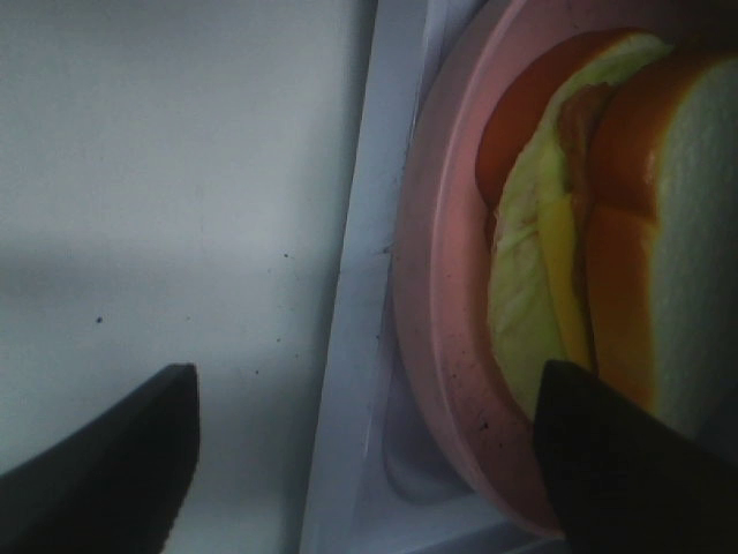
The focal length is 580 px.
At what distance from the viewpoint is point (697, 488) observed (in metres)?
0.073

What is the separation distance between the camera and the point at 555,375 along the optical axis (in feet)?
0.366

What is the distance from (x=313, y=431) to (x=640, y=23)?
8.20 inches

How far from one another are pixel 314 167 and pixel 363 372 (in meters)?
0.081

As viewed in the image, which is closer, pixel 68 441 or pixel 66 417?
pixel 68 441

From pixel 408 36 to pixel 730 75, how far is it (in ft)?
0.352

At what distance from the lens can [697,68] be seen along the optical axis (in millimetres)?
186

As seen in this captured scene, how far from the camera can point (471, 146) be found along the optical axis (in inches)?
7.53

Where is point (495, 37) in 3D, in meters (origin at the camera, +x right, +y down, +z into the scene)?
(0.034, -0.059, 0.157)

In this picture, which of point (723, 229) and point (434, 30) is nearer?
point (434, 30)

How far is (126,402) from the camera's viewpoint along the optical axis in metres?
0.098

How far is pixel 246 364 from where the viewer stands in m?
0.215

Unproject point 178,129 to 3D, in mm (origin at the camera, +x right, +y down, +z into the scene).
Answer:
(-62, -41, 190)

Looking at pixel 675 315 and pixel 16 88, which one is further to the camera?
pixel 675 315

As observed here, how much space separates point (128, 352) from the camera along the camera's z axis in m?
0.189

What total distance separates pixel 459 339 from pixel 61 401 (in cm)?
12.6

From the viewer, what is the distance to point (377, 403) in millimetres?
189
